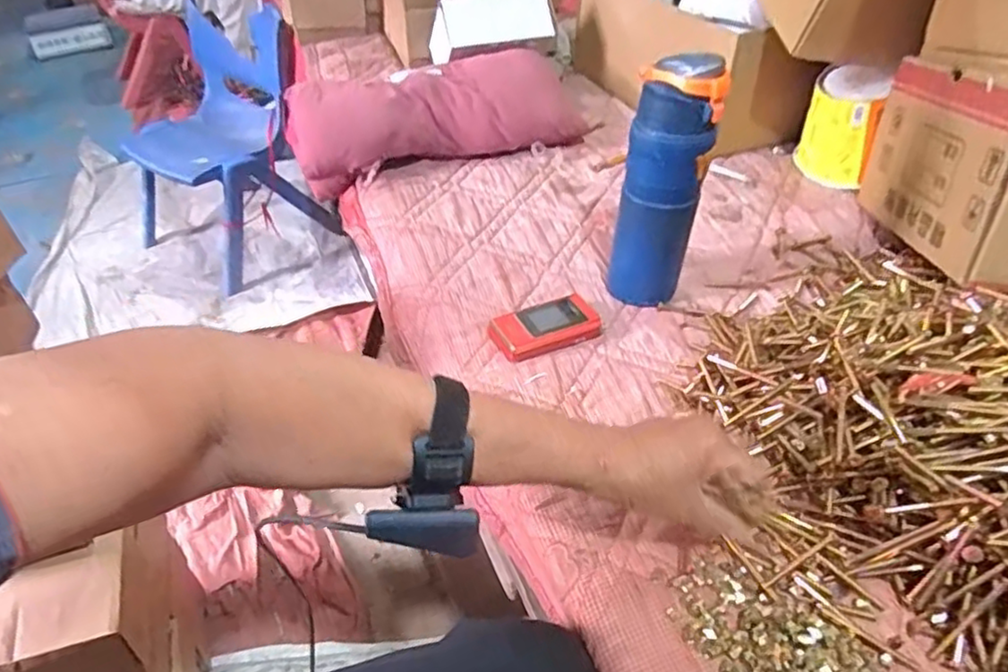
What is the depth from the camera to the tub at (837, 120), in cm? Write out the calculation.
Edge pixels: (861, 65), (822, 186)
Physical size parallel to the image plane ≈ 16.4 cm
Size in pixels = √((861 - 822)² + (186 - 65)²) = 127 px
Focal length ≈ 670 px
Depth = focal length · physical size / size in pixels = 670 · 16.4 / 127 = 86.5 cm
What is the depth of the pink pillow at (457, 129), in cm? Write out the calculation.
Edge pixels: (290, 147), (564, 82)
Physical size parallel to the image plane ≈ 39.5 cm
Size in pixels = √((564 - 290)² + (147 - 82)²) = 282 px
Depth = focal length · physical size / size in pixels = 670 · 39.5 / 282 = 93.8 cm
